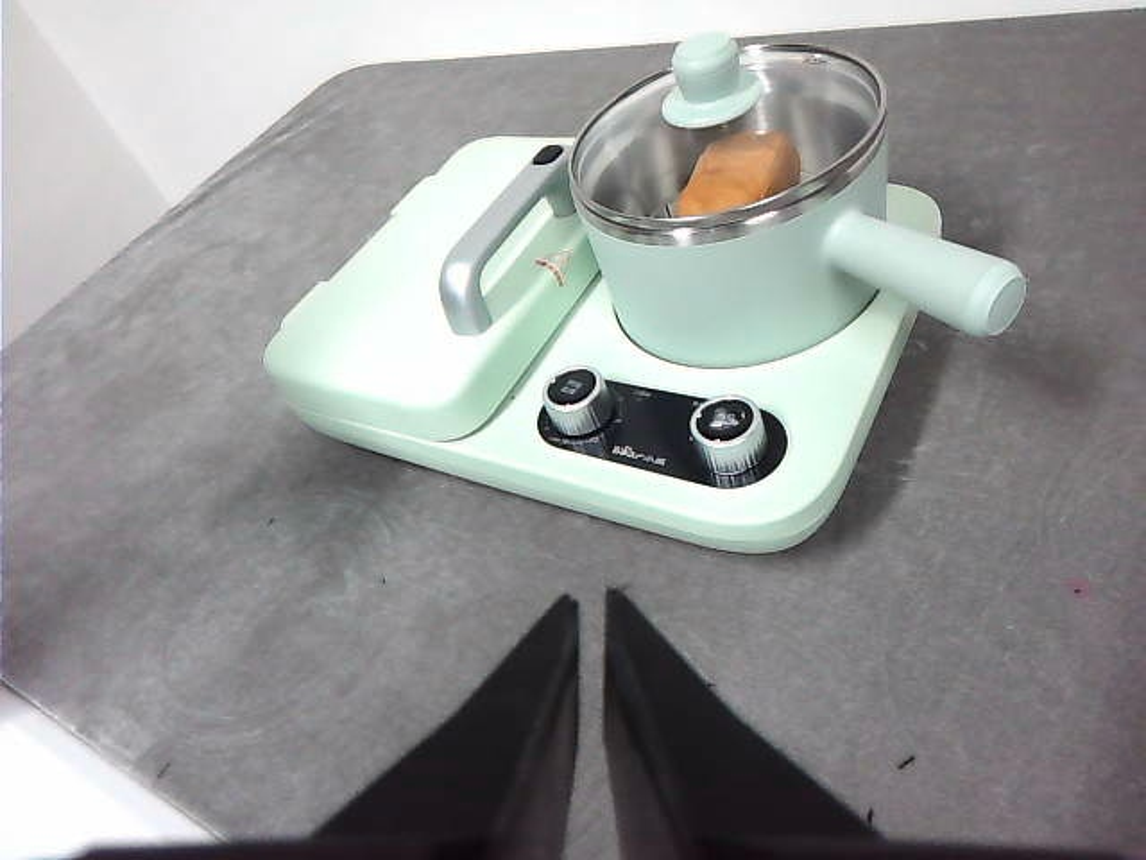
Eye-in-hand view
What would a ruler say the lid at (813, 94) is, lengthwise? Give it in centimetres.
Around 15.2 cm
Give the depth of the lid at (813, 94) relative to the camera. Give it in centimetres.
Around 40.3 cm
